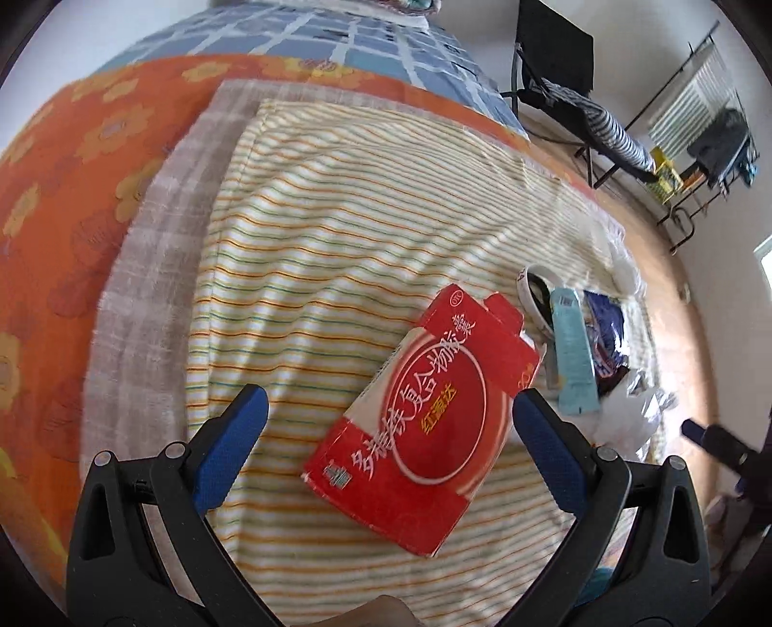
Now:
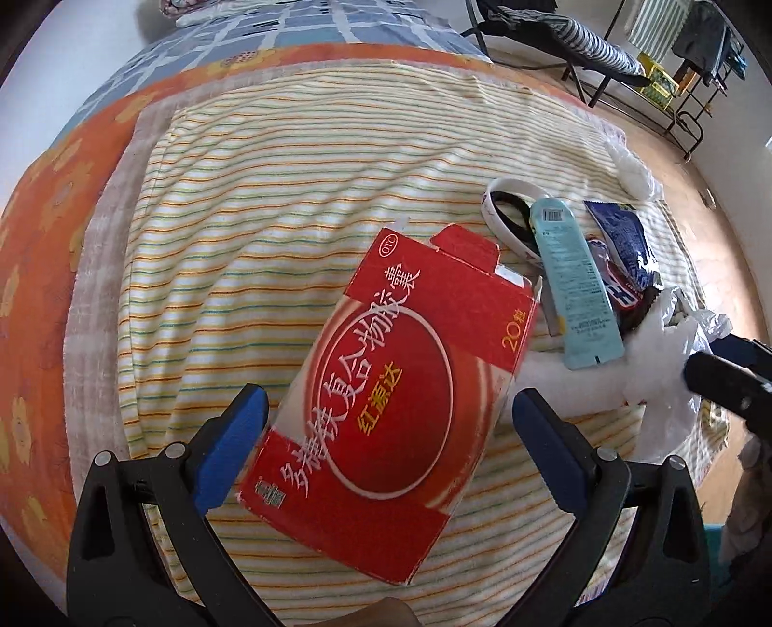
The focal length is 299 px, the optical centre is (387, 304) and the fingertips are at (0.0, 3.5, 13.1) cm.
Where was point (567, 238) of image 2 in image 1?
[573, 321]
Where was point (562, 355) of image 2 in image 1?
[556, 403]
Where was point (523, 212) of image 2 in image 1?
[543, 293]
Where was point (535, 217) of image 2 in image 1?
[555, 301]
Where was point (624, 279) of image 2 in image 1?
[605, 356]
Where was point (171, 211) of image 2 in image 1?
[265, 205]
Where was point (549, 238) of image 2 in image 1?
[562, 318]
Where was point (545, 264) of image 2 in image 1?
[556, 336]
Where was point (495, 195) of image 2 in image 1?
[528, 276]
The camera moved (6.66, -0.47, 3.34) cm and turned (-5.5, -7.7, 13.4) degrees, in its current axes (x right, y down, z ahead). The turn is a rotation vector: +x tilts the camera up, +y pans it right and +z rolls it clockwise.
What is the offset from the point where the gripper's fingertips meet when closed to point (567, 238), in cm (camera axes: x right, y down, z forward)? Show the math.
In image 1: (573, 321)
Lens distortion: too large to triangulate
Depth ~ 15.0 cm
Right of the camera ~ 10.6 cm
Down from the camera ~ -3.9 cm
From the fingertips = (right, down, depth) - fingertips = (10.6, -3.9, 15.0) - (0.0, 3.5, 13.1) = (10.6, -7.4, 1.9) cm
Would closing now pinch that exact spot? no
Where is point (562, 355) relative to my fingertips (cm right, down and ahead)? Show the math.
In image 1: (556, 403)
Lens distortion: too large to triangulate
Depth ~ 13.7 cm
Right of the camera ~ 9.3 cm
Down from the camera ~ 2.7 cm
From the fingertips = (right, down, depth) - fingertips = (9.3, 2.7, 13.7) - (0.0, 3.5, 13.1) = (9.3, -0.8, 0.6) cm
Would closing now pinch that exact spot? no
